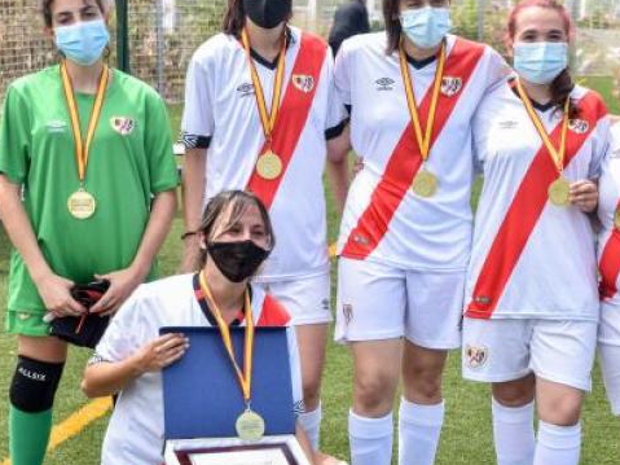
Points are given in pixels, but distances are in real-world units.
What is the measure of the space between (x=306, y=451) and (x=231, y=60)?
1384mm

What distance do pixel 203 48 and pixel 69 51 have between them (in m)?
0.46

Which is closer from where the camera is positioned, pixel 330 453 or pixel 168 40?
pixel 330 453

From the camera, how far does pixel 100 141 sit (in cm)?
404

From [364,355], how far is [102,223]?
3.09ft

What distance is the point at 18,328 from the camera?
4.19m

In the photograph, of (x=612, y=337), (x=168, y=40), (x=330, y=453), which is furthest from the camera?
(x=168, y=40)

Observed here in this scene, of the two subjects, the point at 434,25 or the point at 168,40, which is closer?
the point at 434,25

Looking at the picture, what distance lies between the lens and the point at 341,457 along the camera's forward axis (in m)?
5.27

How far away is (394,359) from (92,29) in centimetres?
143

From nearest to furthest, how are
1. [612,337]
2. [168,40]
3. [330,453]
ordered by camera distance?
[612,337], [330,453], [168,40]

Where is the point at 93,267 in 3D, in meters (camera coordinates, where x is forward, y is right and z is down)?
(4.12, -0.68, 0.11)

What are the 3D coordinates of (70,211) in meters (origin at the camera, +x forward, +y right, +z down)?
(4.06, -0.74, -0.06)

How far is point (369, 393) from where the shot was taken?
170 inches

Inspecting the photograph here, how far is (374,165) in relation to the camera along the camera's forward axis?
4.29 meters

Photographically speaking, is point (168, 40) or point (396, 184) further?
point (168, 40)

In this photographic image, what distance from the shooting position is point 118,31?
10016mm

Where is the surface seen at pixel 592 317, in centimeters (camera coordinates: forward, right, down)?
(398, 87, 26)

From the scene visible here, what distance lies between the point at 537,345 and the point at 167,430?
1.23 metres

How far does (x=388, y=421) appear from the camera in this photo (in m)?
4.41

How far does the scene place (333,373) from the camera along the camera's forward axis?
6.38 m

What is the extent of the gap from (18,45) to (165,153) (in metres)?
11.9

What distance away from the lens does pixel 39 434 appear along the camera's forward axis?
438cm
